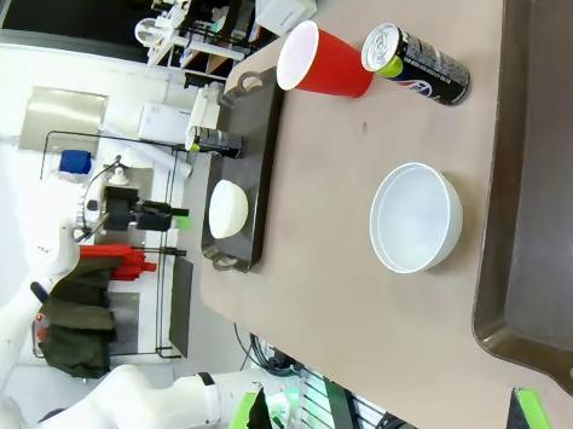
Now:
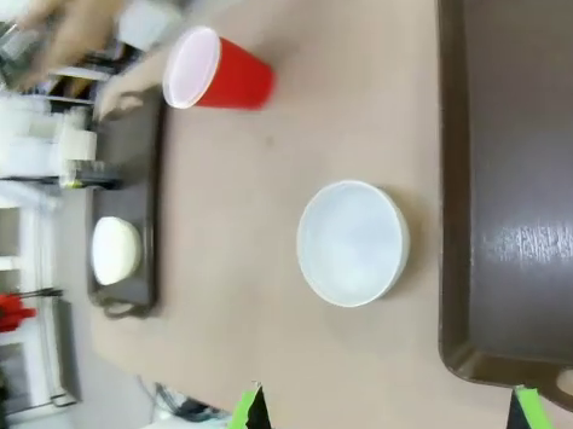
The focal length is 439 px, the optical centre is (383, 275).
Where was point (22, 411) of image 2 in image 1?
[127, 355]
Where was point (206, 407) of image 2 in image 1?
[290, 363]
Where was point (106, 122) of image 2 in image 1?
[232, 98]
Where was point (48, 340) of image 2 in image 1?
[164, 294]
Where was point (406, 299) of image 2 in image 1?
[456, 275]
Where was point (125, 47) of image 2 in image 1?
[261, 30]
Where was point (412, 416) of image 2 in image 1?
[446, 385]
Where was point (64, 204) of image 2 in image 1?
[197, 171]
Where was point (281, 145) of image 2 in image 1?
[372, 130]
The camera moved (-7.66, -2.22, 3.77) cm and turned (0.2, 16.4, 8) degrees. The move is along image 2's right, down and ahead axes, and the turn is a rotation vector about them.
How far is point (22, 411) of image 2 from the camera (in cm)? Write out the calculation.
Match in image 1: (127, 355)
Lens distortion: too large to triangulate
Depth ~ 311.1 cm
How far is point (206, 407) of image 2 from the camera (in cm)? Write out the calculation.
Match in image 1: (290, 363)
Lens distortion: too large to triangulate
Depth ~ 81.6 cm
